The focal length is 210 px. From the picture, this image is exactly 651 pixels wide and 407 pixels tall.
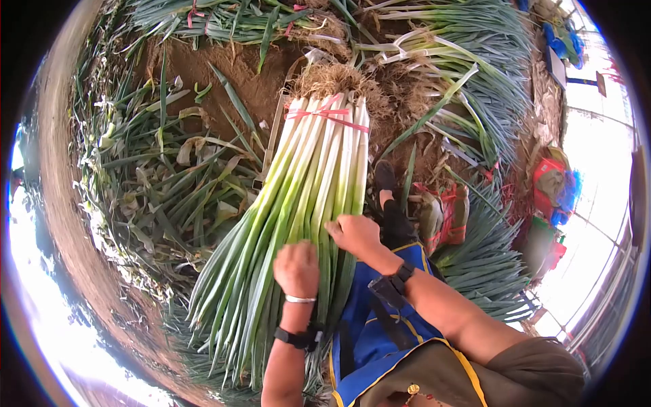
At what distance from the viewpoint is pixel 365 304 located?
1.592 ft

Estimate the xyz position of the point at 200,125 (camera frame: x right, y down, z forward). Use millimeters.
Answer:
(-589, -339, 787)

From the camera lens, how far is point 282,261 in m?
0.376

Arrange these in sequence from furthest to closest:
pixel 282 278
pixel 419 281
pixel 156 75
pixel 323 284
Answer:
pixel 156 75 → pixel 323 284 → pixel 282 278 → pixel 419 281

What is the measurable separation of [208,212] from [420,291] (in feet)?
2.881

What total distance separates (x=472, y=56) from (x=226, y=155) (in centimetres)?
119.8

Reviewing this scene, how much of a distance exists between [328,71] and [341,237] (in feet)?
1.312

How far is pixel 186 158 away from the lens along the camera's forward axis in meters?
0.763

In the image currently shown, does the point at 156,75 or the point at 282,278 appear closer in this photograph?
the point at 282,278

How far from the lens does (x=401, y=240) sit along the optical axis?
66.0cm

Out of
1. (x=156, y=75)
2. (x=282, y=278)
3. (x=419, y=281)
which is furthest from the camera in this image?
(x=156, y=75)

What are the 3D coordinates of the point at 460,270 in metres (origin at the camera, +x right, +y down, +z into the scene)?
(0.646, 0.346, 0.821)

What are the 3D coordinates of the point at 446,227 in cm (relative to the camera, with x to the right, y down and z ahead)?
(52.0, 12.5, 80.5)

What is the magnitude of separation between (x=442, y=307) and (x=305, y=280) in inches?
9.82

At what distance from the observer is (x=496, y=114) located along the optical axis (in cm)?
81.2

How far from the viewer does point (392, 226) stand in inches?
29.19

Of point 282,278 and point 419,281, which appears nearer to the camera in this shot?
point 419,281

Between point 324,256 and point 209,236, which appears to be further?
point 209,236

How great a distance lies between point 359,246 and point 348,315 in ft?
0.754

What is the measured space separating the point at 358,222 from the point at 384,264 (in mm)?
102

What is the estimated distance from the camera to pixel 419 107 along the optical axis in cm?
78.3

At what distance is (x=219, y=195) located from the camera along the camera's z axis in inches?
32.59

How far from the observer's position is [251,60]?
707 mm
